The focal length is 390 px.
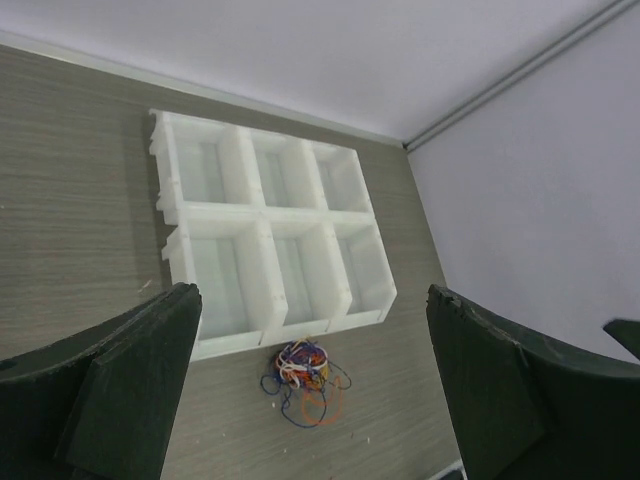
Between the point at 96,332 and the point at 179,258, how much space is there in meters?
0.41

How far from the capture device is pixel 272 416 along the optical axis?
1.787ft

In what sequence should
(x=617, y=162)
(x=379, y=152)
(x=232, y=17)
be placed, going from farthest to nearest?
(x=379, y=152) > (x=617, y=162) > (x=232, y=17)

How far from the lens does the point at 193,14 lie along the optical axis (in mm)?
557

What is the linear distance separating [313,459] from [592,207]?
677 mm

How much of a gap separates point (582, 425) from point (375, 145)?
0.94 metres

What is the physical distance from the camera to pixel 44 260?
0.45 m

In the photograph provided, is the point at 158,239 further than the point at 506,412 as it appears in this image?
Yes

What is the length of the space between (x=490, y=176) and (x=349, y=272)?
1.402 feet

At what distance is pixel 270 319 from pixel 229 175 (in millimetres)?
236

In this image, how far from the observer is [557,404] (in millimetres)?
69

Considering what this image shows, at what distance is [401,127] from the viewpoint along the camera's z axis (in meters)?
0.99

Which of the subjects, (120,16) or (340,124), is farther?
(340,124)

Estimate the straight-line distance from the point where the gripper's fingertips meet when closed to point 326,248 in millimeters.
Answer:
472

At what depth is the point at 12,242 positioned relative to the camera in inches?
17.03

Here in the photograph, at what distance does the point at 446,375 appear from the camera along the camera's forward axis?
0.13m

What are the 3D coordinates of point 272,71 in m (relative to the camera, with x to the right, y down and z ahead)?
(-0.087, -0.305, 0.699)

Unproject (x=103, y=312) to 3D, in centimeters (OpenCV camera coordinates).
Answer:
(-25.9, 8.4, 46.3)

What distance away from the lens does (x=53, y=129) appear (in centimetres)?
50.4

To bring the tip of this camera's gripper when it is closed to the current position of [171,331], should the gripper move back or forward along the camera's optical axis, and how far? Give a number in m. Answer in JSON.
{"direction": "back", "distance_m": 0.030}

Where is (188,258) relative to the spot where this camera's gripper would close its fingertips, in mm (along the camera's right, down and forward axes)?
(-156, 1, 321)

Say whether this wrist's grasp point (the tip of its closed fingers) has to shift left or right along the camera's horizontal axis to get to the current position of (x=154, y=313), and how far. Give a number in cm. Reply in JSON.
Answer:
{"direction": "left", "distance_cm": 4.3}

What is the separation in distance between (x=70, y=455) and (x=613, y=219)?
2.873ft

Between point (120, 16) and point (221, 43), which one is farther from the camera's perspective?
point (221, 43)

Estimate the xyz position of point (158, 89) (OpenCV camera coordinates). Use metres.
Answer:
(-0.262, -0.246, 0.627)

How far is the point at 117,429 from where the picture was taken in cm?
8.8

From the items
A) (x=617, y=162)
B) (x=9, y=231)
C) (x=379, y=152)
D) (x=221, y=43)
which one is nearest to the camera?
(x=9, y=231)
